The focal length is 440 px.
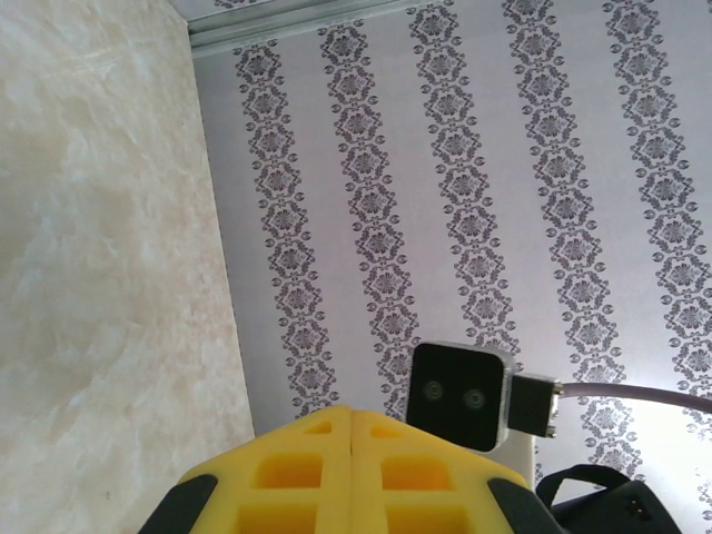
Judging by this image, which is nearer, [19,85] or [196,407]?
[19,85]

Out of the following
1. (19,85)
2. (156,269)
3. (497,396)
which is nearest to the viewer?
(497,396)

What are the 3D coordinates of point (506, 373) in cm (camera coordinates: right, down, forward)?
(6.6, 4.3, 18.2)

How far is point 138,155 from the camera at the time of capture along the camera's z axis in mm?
404

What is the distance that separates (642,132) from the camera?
0.604 meters

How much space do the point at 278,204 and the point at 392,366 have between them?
0.957 feet

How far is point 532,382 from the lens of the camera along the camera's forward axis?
182mm

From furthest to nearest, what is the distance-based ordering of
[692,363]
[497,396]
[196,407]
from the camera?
[692,363]
[196,407]
[497,396]

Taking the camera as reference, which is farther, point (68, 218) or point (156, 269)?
point (156, 269)

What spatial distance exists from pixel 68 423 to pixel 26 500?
0.046 m

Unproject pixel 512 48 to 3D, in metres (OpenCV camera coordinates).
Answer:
(0.236, -0.320, 0.625)

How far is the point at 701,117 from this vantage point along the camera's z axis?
59.6 cm

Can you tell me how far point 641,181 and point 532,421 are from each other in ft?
1.862

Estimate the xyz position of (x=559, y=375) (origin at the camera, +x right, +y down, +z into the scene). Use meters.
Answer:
(0.295, 0.147, 0.610)

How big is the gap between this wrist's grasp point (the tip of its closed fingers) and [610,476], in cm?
21.9

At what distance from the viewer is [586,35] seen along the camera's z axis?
2.016 ft

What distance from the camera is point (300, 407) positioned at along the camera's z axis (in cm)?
64.5

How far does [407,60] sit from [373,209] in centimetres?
22.6

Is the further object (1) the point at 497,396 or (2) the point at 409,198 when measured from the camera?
(2) the point at 409,198

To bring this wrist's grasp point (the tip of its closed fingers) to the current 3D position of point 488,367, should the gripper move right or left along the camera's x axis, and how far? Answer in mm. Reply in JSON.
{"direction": "right", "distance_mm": 58}

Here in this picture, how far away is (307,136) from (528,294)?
0.395 meters

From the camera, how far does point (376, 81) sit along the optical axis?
0.644 m

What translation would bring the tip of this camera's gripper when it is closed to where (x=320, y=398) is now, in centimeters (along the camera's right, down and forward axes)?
(-4.1, 15.4, 54.9)

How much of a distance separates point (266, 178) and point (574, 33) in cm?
49.0

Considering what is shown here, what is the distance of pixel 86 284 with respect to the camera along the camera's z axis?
0.304 meters

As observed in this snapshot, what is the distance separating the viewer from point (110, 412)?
305mm

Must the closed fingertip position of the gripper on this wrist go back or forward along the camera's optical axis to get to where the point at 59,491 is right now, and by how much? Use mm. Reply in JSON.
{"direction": "forward", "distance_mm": 156}
